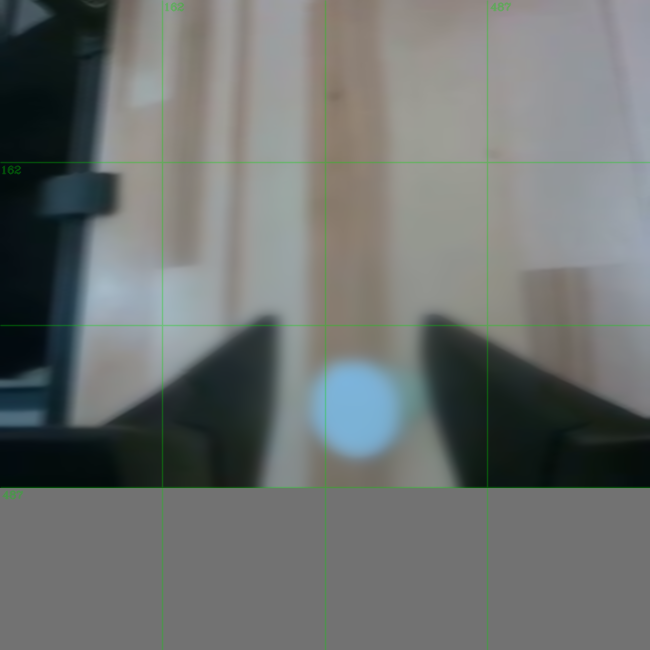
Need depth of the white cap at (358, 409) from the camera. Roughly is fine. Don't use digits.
Fifteen centimetres.
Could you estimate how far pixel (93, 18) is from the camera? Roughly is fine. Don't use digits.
Thirty centimetres.
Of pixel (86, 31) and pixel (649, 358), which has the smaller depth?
Pixel (649, 358).
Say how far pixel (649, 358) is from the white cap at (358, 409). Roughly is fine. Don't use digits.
Eleven centimetres.
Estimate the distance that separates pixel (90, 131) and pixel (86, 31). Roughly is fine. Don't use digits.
Seven centimetres.
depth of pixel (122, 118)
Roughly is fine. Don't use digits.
Twenty-nine centimetres.
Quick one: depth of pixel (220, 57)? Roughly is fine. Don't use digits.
Twenty-seven centimetres.
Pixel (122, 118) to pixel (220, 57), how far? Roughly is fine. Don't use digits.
Eight centimetres.
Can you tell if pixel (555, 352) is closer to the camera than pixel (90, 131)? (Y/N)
Y.
